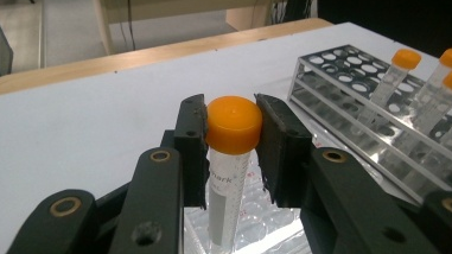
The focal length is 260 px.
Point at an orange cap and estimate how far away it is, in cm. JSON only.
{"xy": [406, 59], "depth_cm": 24.1}
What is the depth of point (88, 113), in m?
0.358
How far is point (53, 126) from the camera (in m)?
0.336
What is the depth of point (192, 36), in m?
2.125
